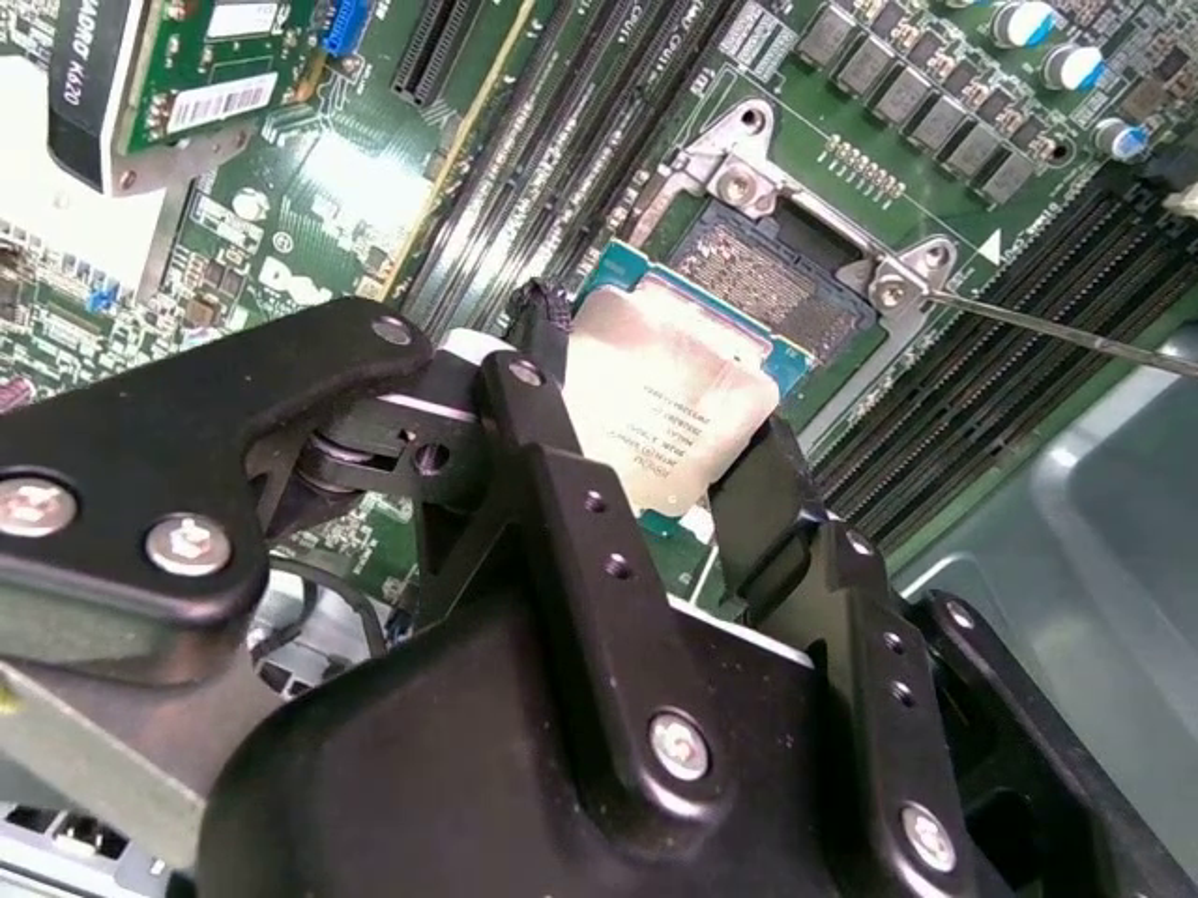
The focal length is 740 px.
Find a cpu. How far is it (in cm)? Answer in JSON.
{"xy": [669, 403], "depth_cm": 14.8}
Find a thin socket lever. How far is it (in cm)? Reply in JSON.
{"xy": [1067, 335], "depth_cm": 13.9}
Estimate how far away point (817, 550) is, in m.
0.123
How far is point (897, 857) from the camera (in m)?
0.064
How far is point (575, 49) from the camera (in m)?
0.161
